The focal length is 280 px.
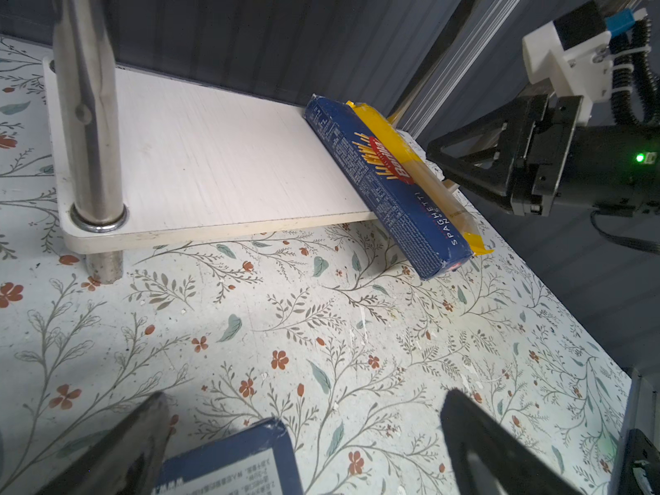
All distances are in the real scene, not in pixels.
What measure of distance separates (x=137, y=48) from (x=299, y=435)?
0.538 meters

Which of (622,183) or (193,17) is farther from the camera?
(193,17)

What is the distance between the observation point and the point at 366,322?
0.321 metres

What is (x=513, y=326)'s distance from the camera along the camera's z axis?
0.477 m

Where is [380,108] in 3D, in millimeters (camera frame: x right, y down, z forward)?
(132, -354, 770)

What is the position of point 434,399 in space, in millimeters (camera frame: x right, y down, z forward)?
(108, 150, 304)

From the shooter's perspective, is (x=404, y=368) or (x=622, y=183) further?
(x=404, y=368)

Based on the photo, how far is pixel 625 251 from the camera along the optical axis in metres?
0.603

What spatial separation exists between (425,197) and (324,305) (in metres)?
0.162

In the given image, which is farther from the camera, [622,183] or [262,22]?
[262,22]

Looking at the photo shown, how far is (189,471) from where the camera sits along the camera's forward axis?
0.371 feet

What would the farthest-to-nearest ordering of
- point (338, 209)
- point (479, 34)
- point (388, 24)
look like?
point (479, 34) → point (388, 24) → point (338, 209)

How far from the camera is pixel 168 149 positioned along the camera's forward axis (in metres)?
0.229

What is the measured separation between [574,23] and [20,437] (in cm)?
45.3

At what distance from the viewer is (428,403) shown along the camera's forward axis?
29.9cm

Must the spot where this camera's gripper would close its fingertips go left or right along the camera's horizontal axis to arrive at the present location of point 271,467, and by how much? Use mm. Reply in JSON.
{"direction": "left", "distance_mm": 19}

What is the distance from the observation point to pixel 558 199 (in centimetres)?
23.8

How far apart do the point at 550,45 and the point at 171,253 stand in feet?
1.176

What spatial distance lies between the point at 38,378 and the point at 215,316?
0.374 ft

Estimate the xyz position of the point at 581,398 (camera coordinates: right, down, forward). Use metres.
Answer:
(0.375, 0.212, 0.452)

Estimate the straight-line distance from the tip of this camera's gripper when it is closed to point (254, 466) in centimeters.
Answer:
6.2

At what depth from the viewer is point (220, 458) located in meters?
0.122

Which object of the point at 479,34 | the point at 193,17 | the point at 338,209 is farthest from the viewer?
the point at 479,34

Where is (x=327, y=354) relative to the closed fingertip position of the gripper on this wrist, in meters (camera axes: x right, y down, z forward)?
(0.006, 0.046, 0.176)

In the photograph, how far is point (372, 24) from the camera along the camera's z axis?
22.70 inches

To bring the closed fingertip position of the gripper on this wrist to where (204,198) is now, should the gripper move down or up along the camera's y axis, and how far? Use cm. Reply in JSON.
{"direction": "up", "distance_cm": 8.9}

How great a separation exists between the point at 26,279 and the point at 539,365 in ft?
2.011
